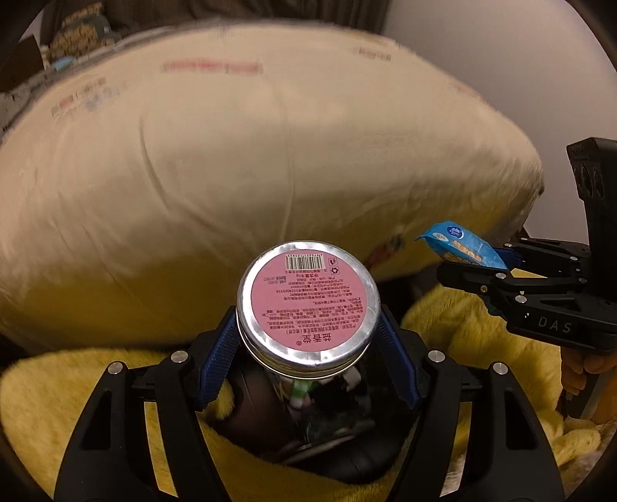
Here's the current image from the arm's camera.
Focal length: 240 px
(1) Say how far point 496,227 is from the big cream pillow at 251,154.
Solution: ~43.9 cm
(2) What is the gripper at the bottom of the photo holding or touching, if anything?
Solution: It is holding a clear jar with a silver lid and a round pink label.
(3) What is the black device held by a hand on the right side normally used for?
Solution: gripping and picking up objects
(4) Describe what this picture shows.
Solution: A black gripper with blue-lined fingers holds a jar with a pink label on its silver lid, in front of a large cream pillow-like bundle and a fluffy yellow cloth, while a second handheld gripper on the right holds a small blue packet.
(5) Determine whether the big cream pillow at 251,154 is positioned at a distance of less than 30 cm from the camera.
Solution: yes
